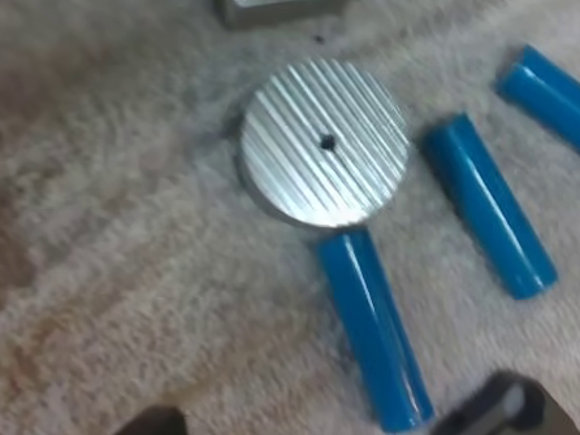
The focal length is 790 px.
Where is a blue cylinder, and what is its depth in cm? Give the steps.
Pixel: (474, 182)
Endpoints: (440, 126), (536, 292)
Size in pixels = √((536 − 440)² + (292 − 126)²) = 192 px
Physical size ≈ 6.4 cm
Depth = focal length × physical size ÷ size in pixels = 790 × 6.4 ÷ 192 = 26.3 cm
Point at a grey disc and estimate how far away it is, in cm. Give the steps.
Pixel: (323, 130)
Endpoints: (242, 127), (406, 160)
Size in pixels = √((406 − 242)² + (160 − 127)²) = 167 px
Physical size ≈ 4.9 cm
Depth = focal length × physical size ÷ size in pixels = 790 × 4.9 ÷ 167 = 23.2 cm
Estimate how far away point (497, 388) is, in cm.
26.6
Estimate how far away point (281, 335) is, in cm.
25.3
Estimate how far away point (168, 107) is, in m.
0.25
